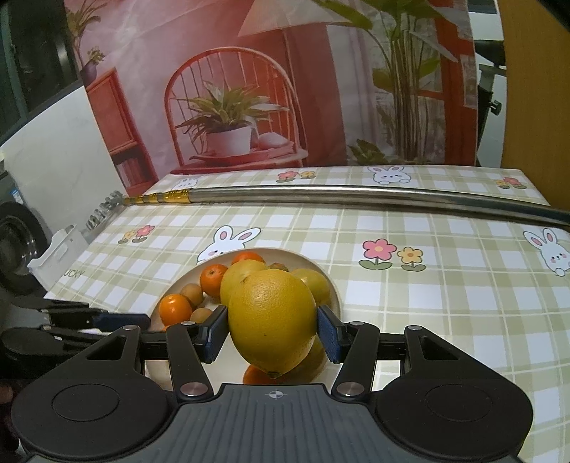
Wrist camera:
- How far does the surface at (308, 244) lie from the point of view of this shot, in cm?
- 36 centimeters
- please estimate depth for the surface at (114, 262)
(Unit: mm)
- 436 millimeters
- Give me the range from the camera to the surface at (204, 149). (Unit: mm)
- 812 millimeters
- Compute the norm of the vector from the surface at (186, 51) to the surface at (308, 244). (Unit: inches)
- 27 inches
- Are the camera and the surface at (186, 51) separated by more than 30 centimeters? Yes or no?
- yes
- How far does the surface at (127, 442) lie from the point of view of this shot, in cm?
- 4 centimeters
